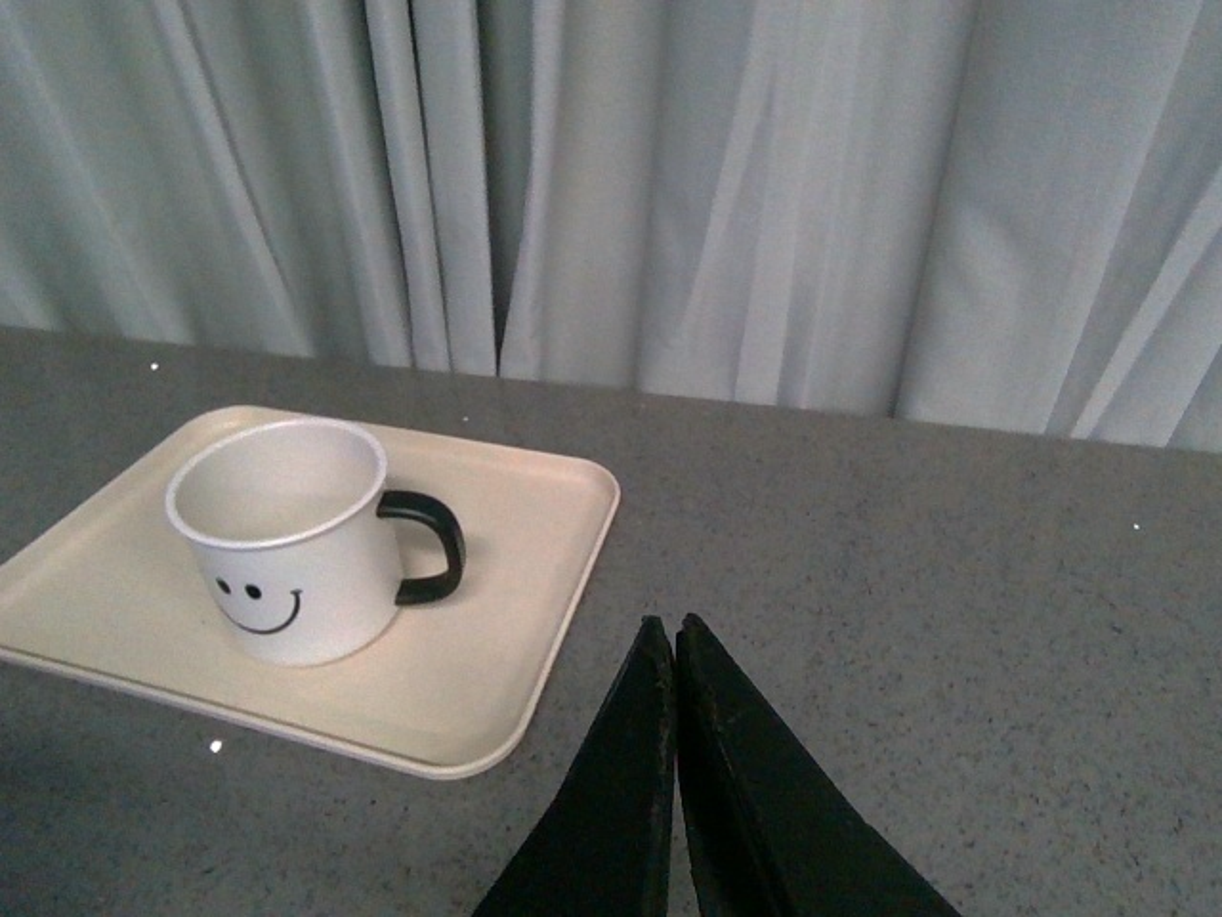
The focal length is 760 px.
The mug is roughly 9 centimetres across.
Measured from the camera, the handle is 34 centimetres away.
